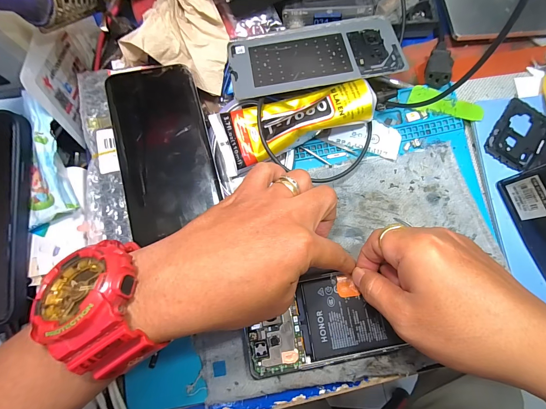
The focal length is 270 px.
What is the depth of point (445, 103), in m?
0.264
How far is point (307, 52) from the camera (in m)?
0.251
